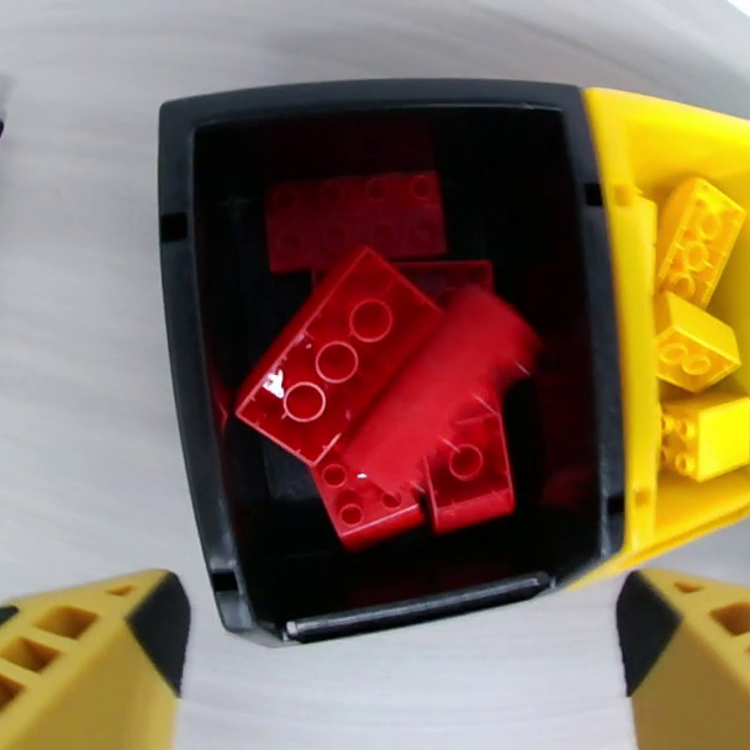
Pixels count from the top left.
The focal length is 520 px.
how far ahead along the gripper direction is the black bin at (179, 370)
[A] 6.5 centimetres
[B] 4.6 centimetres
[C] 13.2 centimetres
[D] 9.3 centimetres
[B] 4.6 centimetres
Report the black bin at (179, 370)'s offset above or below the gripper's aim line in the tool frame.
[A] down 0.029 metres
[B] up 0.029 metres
[B] up 0.029 metres
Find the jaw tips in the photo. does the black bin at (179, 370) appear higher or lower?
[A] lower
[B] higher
[B] higher
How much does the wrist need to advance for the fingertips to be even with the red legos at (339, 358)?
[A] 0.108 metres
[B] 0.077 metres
[B] 0.077 metres
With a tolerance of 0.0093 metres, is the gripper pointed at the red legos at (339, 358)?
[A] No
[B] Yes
[A] No
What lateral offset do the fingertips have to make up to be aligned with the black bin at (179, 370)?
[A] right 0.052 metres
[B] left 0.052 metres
[B] left 0.052 metres
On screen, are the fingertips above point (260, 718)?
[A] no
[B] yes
[B] yes
